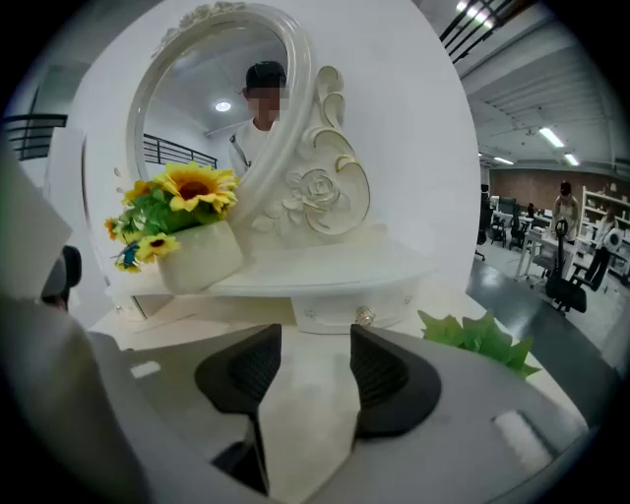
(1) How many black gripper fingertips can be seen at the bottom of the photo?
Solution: There are two black gripper fingertips.
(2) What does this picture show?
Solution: A wide-angle view over a gripper shows a white vanity with an ornate oval mirror and a pot of artificial-looking sunflowers, with a person in a dark cap reflected in the mirror and an office-like room to the right.
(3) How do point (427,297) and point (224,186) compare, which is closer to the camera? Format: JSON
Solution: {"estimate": "point (224,186)"}
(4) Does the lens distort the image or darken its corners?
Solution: Yes, the fisheye lens bends the scene and the corners are black.
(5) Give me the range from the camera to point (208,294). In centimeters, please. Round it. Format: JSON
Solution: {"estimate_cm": 17}
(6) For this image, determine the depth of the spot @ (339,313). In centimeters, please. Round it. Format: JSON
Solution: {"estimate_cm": 18}
